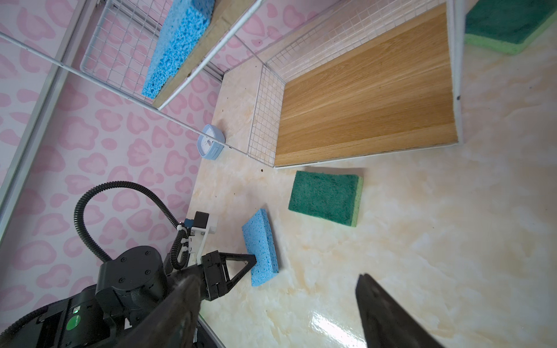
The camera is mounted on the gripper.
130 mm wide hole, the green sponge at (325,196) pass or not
Yes.
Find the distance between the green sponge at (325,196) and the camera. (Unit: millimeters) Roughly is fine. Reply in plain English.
In camera coordinates, the green sponge at (325,196) has a depth of 306 mm.
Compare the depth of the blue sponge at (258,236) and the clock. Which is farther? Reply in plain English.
For the blue sponge at (258,236) versus the clock, the deeper object is the clock.
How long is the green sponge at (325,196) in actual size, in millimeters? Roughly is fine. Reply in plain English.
The estimated length of the green sponge at (325,196) is 116 mm.
